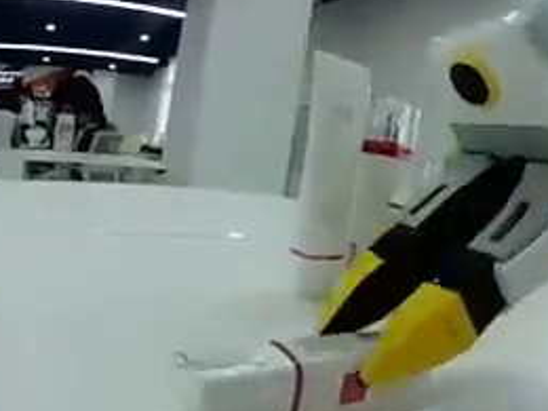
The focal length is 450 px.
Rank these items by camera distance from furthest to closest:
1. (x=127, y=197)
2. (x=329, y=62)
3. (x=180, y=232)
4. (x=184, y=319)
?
(x=127, y=197) > (x=180, y=232) > (x=329, y=62) > (x=184, y=319)

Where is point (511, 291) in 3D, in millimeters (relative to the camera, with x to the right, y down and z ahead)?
(90, 29, 149)

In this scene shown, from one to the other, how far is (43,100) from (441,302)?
355.2cm

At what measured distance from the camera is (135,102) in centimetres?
519.3

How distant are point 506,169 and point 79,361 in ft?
0.74

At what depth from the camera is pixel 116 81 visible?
510.7 cm

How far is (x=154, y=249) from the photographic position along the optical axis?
1.353 ft

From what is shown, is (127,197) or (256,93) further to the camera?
(256,93)

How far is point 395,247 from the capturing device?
0.673ft

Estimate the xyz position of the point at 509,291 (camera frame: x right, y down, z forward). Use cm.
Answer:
(8.9, 2.9, 14.9)

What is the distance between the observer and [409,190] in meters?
0.33

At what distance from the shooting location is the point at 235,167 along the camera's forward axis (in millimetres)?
2804

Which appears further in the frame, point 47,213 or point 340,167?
point 47,213

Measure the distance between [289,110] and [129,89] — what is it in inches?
117.92

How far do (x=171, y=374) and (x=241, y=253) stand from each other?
0.27m

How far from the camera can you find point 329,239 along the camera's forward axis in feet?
1.10

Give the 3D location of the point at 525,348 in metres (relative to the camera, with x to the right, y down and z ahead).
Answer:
(0.198, 0.103, 0.293)

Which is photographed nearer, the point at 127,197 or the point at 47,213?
the point at 47,213

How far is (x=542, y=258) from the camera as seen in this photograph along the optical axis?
15.0 cm

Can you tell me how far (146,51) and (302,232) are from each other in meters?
5.37

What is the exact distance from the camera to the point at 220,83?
105.90 inches

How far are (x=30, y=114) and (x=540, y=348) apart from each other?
348.6 centimetres

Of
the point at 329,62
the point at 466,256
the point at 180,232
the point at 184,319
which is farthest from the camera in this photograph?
the point at 180,232
